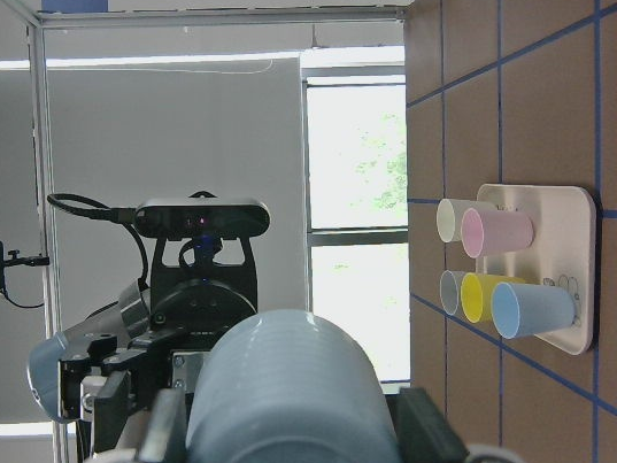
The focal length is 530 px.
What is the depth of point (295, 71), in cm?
233.9
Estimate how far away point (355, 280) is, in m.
2.602
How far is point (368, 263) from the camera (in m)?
2.596
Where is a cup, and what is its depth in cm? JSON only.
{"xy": [526, 310], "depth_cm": 68.4}
